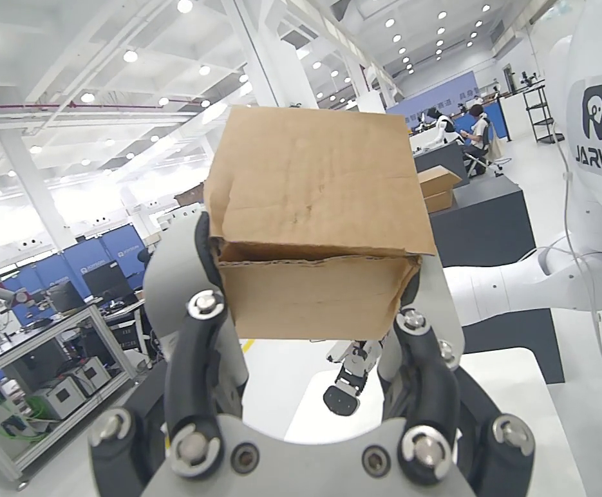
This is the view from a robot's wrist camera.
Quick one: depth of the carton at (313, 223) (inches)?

roughly 4.1 in

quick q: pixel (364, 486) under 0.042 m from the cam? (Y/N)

N

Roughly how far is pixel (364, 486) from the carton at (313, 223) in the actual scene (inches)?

roughly 2.8 in

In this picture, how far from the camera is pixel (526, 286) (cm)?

roughly 48.2 cm

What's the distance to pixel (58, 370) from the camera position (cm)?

roughly 295.0 cm

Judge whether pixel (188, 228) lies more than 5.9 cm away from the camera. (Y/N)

Y

